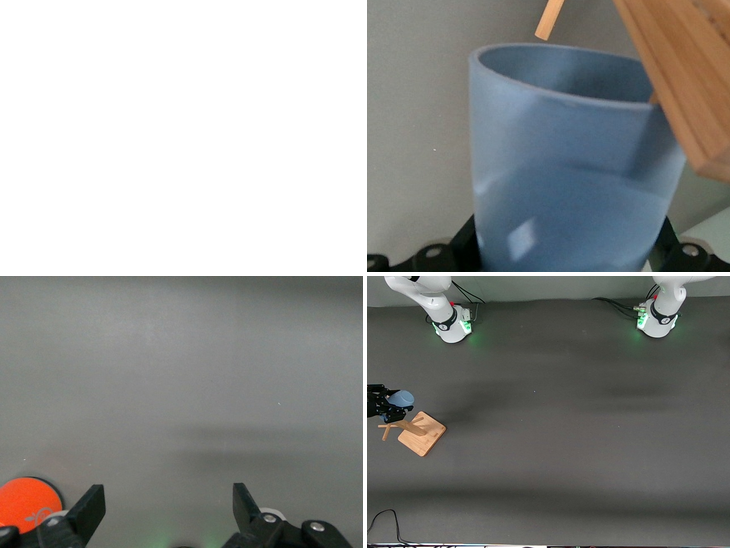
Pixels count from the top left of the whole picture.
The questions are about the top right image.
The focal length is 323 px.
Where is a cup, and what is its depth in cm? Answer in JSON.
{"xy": [566, 179], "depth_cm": 8.7}
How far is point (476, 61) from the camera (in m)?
0.094
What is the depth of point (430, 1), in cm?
36.7
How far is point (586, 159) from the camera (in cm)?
8.4
